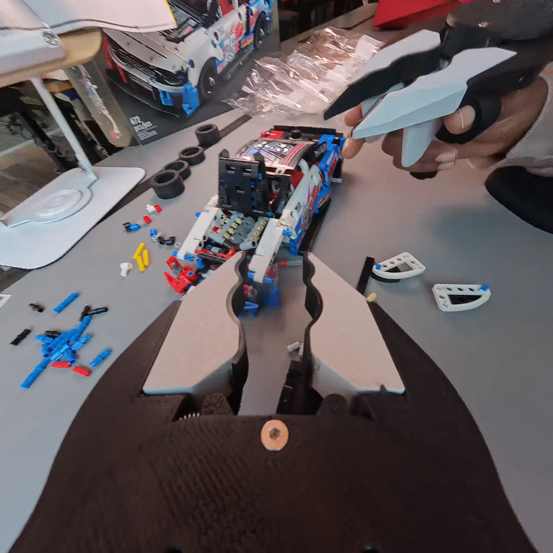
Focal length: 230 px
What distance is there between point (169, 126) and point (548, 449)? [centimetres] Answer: 64.8
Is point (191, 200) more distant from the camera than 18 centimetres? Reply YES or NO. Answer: YES.
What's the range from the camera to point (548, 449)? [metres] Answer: 0.133
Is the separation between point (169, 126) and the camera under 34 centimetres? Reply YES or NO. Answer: NO.
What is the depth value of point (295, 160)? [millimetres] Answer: 224
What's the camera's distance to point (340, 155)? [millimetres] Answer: 286
